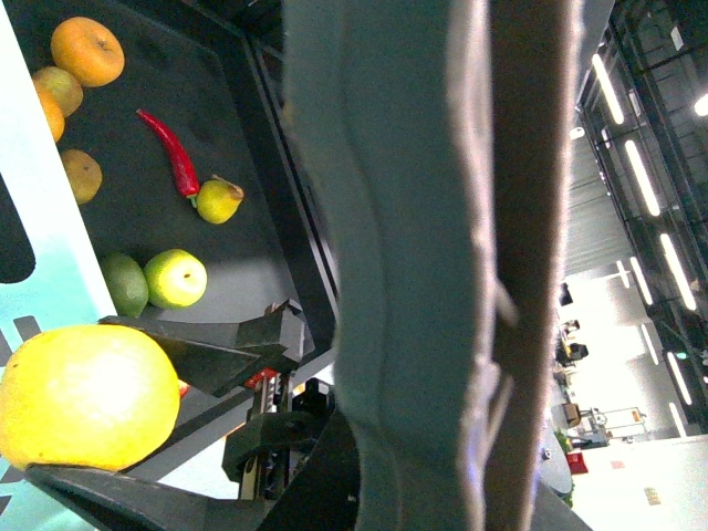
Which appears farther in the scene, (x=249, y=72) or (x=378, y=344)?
(x=249, y=72)

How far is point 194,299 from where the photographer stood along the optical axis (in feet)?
1.94

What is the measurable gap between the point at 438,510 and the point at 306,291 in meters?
0.88

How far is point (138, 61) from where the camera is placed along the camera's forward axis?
0.72m

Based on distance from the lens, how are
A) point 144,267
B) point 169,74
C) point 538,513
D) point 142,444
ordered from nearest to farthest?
point 538,513 < point 142,444 < point 144,267 < point 169,74

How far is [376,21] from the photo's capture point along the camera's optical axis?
0.05 m

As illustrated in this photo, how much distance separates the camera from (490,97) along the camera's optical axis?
5.2 cm

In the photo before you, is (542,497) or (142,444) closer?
(542,497)

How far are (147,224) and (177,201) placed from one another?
3.16 inches

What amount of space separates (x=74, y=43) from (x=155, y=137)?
17.1 centimetres

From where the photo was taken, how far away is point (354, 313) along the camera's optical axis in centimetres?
6.1

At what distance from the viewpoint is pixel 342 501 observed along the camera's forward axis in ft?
0.27

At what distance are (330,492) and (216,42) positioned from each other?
1.01m

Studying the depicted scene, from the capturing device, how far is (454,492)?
6.0 cm

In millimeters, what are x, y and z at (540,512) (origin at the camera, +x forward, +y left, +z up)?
(74, -32, -41)

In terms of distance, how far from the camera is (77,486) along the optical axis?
12.8cm

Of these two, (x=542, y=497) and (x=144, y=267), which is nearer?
(x=542, y=497)

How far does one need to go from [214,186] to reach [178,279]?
0.21m

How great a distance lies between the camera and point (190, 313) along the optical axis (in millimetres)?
652

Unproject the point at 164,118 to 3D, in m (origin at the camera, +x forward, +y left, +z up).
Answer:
(0.729, 0.314, 0.251)

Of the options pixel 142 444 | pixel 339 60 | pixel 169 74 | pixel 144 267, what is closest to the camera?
pixel 339 60

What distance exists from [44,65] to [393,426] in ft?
2.31

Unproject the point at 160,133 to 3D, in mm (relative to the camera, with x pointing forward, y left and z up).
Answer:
(694, 304, 216)
